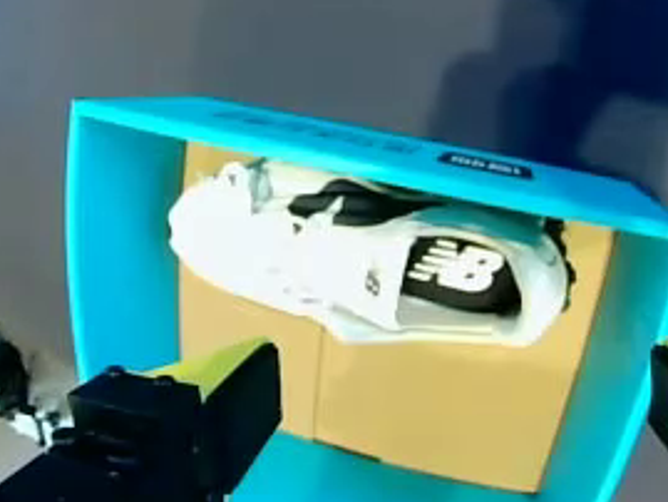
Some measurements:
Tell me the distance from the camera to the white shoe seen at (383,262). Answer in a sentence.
The z-distance from the camera to the white shoe seen at (383,262) is 29.4 cm.

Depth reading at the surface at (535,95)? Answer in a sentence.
The distance from the camera to the surface at (535,95) comes out to 34.0 cm.

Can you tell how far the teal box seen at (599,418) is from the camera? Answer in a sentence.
The teal box seen at (599,418) is at a depth of 30.0 cm.

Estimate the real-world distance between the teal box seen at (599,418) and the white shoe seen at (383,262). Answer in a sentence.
The distance from the teal box seen at (599,418) to the white shoe seen at (383,262) is 17.5 cm.

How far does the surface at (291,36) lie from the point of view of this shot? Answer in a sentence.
The surface at (291,36) lies at roughly 38.9 cm from the camera.

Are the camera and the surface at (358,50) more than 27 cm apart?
Yes.

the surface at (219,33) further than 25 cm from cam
Yes.

